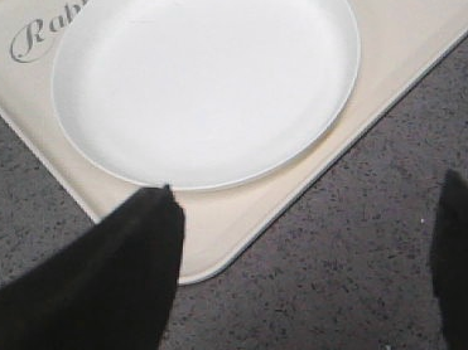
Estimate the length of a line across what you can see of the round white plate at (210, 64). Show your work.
Real size ≈ 18.1 cm
Opposite edges: (53, 67), (357, 67)
Apparent size = 357 - 53 = 304 px
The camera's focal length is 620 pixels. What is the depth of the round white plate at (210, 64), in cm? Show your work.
Depth = focal length * real size / apparent size = 620 * 18.1 / 304 = 36.9 cm
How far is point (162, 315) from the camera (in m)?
0.11
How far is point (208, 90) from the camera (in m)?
0.37
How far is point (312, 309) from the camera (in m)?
0.30
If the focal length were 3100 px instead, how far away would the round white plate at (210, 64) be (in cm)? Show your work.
Depth = focal length * real size / apparent size = 3100 * 18.1 / 304 = 184.6 cm
